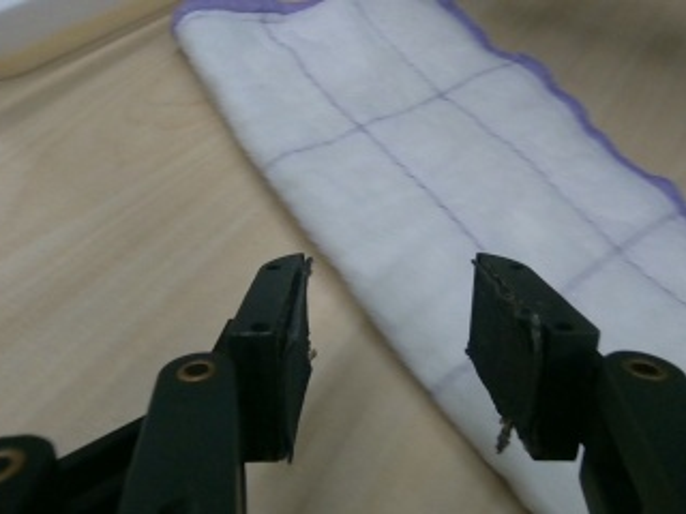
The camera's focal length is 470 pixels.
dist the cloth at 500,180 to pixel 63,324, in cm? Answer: approx. 15.9 cm
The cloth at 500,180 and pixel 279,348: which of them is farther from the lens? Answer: the cloth at 500,180
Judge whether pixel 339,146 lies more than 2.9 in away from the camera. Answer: yes
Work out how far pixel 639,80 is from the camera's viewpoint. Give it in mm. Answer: approx. 232 mm
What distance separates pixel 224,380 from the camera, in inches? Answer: approx. 2.6 in
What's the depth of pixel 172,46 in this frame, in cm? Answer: approx. 20.9 cm
